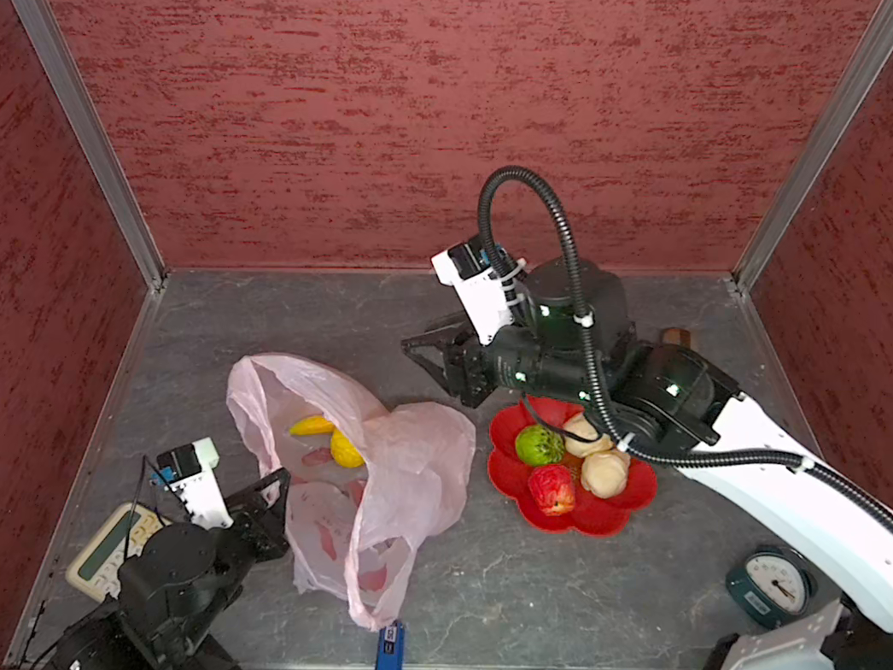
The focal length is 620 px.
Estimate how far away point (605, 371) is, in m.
0.469
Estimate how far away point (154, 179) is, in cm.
111.0
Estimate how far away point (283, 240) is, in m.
1.219
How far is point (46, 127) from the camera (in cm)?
92.8
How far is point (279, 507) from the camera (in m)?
0.670
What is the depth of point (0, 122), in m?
0.821
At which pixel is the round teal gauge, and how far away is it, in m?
(766, 592), 0.802 m
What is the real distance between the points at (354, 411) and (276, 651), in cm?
33.8
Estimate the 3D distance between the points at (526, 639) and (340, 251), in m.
0.769
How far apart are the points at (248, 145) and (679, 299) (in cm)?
85.1
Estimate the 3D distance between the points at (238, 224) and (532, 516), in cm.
75.8
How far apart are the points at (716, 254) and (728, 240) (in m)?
0.037
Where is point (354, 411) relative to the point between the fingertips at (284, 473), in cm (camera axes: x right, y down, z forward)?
7.4, -6.4, 5.0
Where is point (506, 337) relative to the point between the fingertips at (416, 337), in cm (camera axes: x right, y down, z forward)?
8.2, 0.0, -8.7
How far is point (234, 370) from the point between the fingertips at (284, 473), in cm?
14.1
